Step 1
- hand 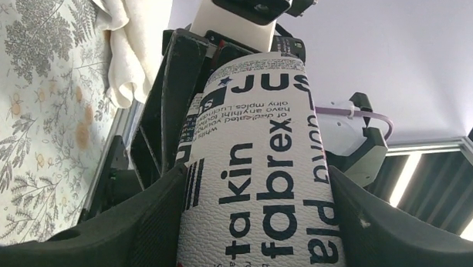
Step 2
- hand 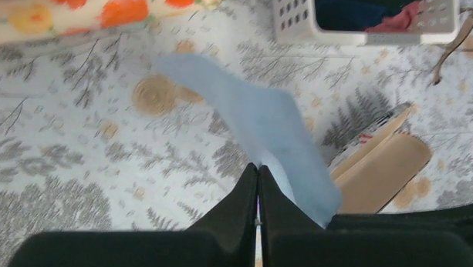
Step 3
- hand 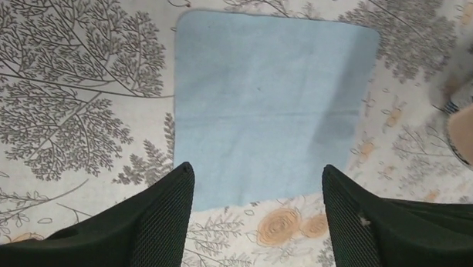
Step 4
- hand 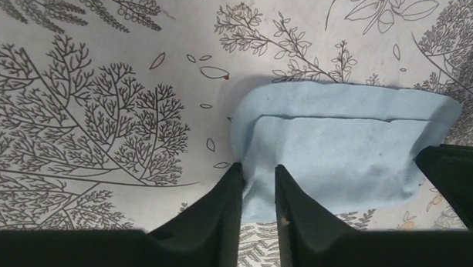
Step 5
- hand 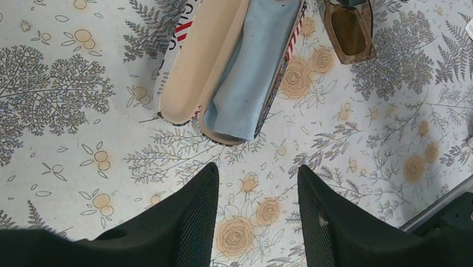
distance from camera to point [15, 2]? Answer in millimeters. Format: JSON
{"value_mm": 247}

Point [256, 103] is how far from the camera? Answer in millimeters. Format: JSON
{"value_mm": 270}

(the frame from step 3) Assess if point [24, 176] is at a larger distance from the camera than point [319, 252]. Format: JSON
{"value": false}

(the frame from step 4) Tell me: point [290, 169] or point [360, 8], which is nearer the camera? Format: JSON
{"value": "point [360, 8]"}

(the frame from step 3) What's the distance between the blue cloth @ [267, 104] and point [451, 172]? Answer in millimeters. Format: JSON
{"value_mm": 241}

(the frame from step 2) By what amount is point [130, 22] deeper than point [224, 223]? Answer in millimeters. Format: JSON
{"value_mm": 230}

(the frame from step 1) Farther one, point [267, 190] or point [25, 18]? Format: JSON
{"value": "point [25, 18]"}

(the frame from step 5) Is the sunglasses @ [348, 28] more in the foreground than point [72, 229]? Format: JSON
{"value": false}

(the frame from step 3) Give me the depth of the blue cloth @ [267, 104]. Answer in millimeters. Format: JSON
{"value_mm": 216}

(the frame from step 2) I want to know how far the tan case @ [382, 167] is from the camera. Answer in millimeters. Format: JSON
{"value_mm": 418}

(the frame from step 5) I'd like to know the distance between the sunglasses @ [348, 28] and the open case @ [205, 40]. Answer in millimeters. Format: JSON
{"value_mm": 141}

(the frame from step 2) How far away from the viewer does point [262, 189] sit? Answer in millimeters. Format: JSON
{"value_mm": 112}

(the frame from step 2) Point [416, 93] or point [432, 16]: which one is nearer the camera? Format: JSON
{"value": "point [432, 16]"}

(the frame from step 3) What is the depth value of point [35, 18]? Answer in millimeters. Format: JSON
{"value_mm": 155}

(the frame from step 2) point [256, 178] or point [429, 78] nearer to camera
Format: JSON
{"value": "point [256, 178]"}

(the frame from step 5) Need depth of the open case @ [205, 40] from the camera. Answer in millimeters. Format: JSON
{"value_mm": 296}

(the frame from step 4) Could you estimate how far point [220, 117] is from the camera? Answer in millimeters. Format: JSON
{"value_mm": 136}

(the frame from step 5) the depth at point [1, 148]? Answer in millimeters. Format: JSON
{"value_mm": 251}

